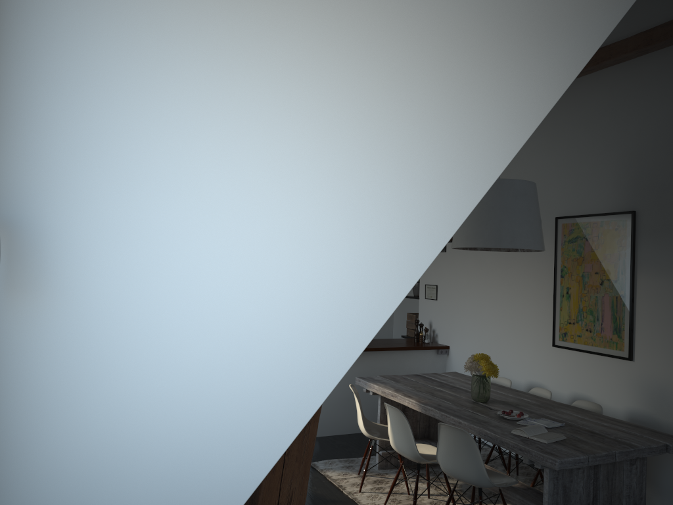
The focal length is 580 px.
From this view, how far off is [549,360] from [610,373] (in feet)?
2.19

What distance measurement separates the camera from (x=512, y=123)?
4.64 feet

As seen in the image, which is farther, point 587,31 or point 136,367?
point 587,31

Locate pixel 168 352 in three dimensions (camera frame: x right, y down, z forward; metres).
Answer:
(-0.31, 0.18, 1.06)

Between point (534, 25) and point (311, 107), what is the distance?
0.66 m

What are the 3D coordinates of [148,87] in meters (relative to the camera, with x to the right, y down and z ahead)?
(-0.34, -0.30, 1.05)

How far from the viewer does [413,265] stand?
129 cm

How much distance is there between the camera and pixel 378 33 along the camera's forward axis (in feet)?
4.13

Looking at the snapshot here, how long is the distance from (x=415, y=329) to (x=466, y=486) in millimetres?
2870

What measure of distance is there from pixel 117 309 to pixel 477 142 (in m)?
0.87

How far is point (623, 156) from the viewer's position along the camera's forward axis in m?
4.75

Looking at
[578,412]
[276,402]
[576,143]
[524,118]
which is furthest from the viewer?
[576,143]

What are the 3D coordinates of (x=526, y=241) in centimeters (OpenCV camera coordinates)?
(136, -8, 417)

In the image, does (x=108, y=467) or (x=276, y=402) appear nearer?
(x=108, y=467)

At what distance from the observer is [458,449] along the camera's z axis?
12.1 ft

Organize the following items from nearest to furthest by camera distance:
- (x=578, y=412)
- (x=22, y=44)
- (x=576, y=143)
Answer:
(x=22, y=44) → (x=578, y=412) → (x=576, y=143)

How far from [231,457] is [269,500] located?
69cm

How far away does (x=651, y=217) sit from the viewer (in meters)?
4.50

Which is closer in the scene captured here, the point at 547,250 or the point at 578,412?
the point at 578,412

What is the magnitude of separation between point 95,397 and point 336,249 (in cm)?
53

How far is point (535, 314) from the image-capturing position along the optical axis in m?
5.53

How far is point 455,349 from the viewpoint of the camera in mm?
6618

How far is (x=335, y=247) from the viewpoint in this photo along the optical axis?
121cm
